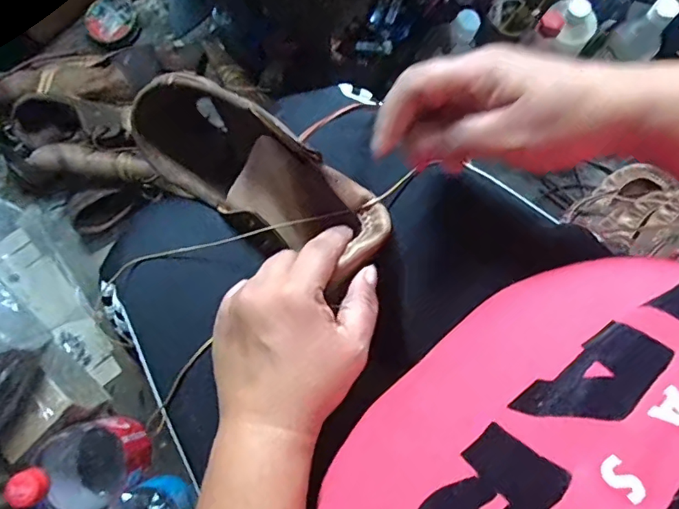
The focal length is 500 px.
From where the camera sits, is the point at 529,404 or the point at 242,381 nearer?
the point at 529,404

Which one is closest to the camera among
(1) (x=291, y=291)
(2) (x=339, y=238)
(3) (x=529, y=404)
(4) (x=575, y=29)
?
(3) (x=529, y=404)

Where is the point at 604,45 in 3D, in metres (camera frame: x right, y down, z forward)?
(0.399, -0.315, 0.760)

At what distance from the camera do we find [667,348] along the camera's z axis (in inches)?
6.49

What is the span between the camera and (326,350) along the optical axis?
281mm

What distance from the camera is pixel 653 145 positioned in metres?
0.26

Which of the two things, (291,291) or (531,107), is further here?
(291,291)

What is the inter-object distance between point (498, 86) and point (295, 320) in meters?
0.16

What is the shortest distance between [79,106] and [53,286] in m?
0.28

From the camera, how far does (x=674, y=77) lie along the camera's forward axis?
0.24m

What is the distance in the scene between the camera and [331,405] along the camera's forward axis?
0.28 m

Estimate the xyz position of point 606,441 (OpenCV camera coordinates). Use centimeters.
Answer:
(8.3, 5.8, 15.6)

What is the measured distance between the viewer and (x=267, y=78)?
83.5cm

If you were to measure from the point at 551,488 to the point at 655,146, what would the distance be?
0.19 meters

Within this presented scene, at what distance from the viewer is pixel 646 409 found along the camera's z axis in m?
0.15

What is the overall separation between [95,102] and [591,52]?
75.0cm

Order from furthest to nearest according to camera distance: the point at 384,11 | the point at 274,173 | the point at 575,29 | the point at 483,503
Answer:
the point at 384,11
the point at 575,29
the point at 274,173
the point at 483,503

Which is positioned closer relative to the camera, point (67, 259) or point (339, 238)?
point (339, 238)

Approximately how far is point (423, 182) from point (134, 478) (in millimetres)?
483

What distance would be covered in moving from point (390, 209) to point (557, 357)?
0.16 m

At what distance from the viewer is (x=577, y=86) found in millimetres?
248

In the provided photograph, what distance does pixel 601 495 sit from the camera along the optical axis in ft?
0.48

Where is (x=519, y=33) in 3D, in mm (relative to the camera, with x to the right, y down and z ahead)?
(259, -317, 725)
